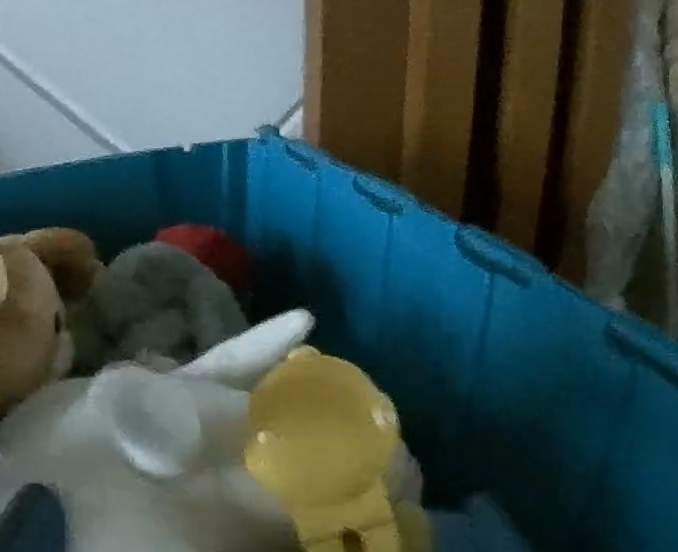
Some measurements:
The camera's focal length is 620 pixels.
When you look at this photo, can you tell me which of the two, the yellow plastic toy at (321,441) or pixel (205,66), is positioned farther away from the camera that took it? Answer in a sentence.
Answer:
The farther one is pixel (205,66).
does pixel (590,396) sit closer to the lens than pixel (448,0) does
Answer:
yes
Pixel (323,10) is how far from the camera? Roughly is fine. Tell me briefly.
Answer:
69cm from the camera.
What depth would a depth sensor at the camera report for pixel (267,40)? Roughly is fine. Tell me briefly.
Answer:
79cm.
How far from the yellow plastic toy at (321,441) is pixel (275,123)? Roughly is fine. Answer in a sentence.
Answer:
It comes to 70cm.
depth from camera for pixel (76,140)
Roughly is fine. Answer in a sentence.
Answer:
That's 74cm.
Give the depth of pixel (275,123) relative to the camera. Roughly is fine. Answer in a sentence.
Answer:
It's roughly 84cm from the lens.
